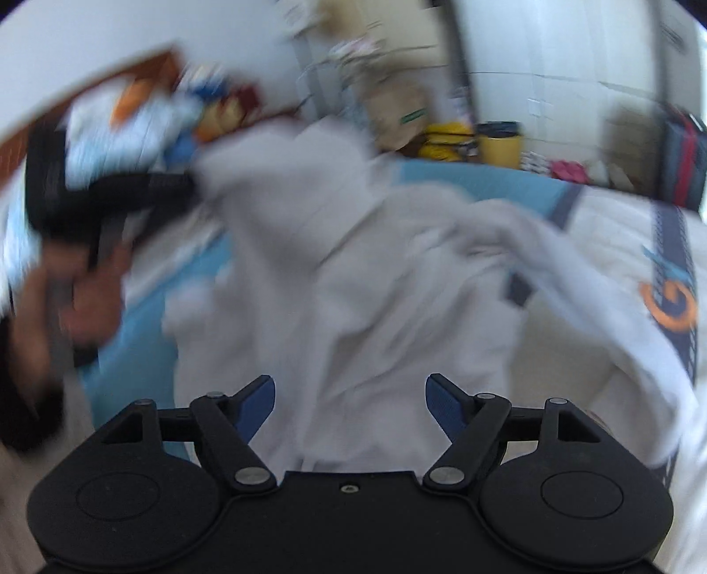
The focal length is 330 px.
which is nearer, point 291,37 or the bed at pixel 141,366 the bed at pixel 141,366
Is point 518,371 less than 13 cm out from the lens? no
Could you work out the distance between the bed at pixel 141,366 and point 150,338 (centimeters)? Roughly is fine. 6 cm
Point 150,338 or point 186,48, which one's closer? point 150,338
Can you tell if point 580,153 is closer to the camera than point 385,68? yes
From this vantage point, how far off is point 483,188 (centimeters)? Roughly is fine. 48 cm
